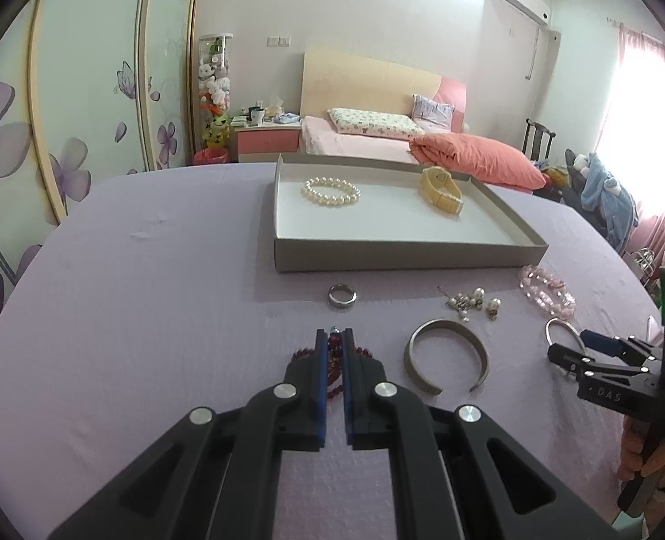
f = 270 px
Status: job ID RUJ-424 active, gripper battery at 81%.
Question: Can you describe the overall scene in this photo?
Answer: A black two-jawed gripper reaches over a pale purple surface with several pieces of jewellery and a shallow box on it. Another gripper, with a hand by it, holds a ring-shaped item at the right. Behind is a bedroom with a bed, pink bedding, a bedside cabinet and a bright window with pink curtains.

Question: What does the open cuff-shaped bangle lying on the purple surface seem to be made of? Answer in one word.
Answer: Metal

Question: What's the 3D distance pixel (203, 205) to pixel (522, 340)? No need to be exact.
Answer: Roughly 373 millimetres

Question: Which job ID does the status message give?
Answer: RUJ-424

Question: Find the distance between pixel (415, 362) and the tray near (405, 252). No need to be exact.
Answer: Roughly 97 millimetres

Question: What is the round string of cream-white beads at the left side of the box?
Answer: It is a bracelet that looks like pearls.

